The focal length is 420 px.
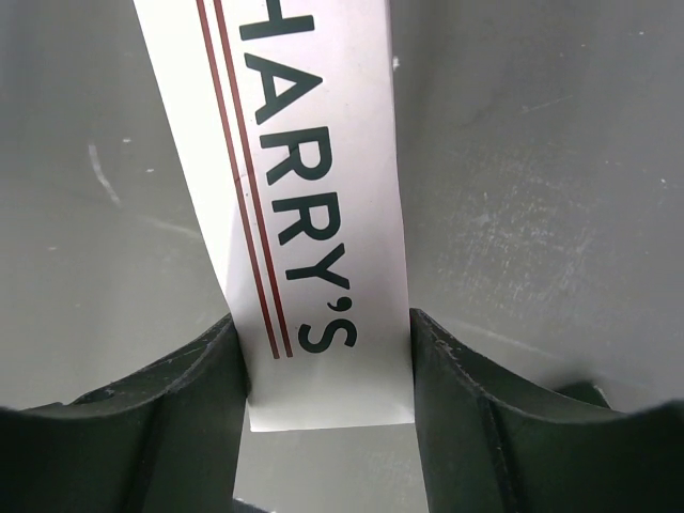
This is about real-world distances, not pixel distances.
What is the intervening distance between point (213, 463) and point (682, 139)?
0.23 m

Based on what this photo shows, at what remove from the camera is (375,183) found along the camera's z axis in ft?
0.34

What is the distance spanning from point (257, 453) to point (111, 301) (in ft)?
0.46

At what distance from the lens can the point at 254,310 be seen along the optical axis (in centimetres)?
11.6

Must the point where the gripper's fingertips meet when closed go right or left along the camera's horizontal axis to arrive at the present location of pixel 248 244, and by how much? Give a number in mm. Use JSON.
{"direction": "left", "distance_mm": 21}

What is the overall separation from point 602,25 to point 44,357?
388mm

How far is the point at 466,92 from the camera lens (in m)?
0.20

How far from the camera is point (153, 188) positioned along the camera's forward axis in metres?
0.24

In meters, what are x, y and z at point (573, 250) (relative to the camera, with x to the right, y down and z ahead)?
(0.118, -0.005, 0.211)

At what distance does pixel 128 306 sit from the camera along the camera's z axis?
271 mm

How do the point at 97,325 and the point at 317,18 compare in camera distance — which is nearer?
the point at 317,18

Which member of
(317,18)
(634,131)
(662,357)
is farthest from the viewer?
(662,357)

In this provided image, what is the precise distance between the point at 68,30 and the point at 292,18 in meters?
0.21

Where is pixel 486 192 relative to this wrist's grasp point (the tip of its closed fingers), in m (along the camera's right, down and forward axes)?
(0.077, -0.054, 0.062)

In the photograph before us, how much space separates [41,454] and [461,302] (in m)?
0.21

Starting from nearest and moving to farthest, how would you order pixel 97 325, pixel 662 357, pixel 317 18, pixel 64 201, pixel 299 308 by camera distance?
pixel 317 18
pixel 299 308
pixel 662 357
pixel 64 201
pixel 97 325

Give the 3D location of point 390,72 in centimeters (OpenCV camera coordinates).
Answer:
(1.1, -4.3, 9.5)

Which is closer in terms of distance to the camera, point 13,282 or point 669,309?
point 669,309

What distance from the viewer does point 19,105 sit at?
0.808 feet

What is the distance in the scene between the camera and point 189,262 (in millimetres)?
253

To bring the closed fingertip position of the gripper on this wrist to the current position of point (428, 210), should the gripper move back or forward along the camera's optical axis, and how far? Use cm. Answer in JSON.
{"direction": "forward", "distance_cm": 7.0}

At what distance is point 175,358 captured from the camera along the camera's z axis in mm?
96

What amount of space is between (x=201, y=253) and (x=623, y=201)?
0.746 ft

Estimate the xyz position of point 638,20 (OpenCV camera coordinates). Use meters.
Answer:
(0.129, -0.104, 0.180)

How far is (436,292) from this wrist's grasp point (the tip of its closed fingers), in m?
0.10

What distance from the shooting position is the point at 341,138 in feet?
0.33

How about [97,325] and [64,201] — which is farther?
[97,325]
